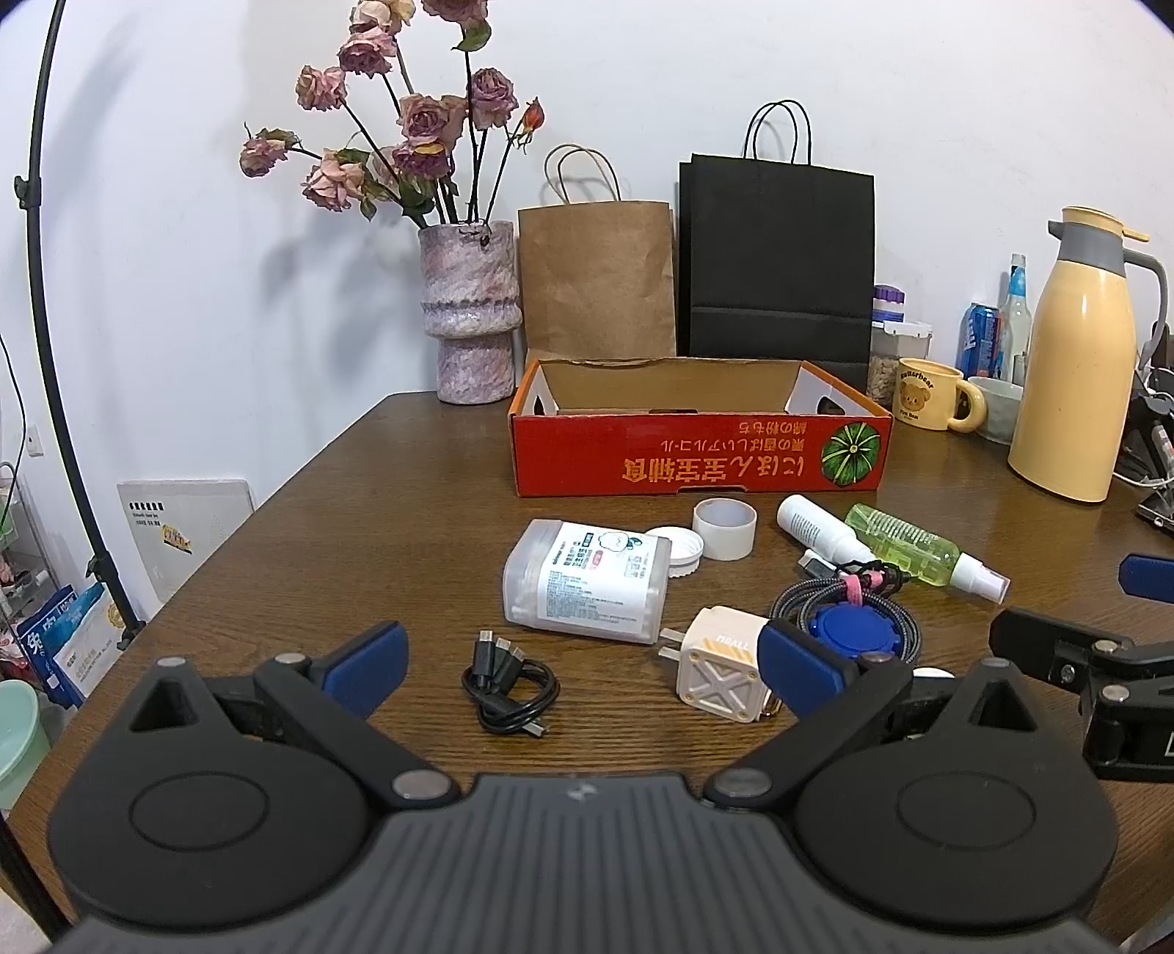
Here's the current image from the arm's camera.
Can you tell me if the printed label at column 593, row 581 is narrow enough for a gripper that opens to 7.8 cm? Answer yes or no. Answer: Yes.
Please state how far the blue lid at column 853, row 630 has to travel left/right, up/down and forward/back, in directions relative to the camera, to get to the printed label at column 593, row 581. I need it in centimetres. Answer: 13.9 cm to the left, 2.9 cm up, 1.5 cm forward.
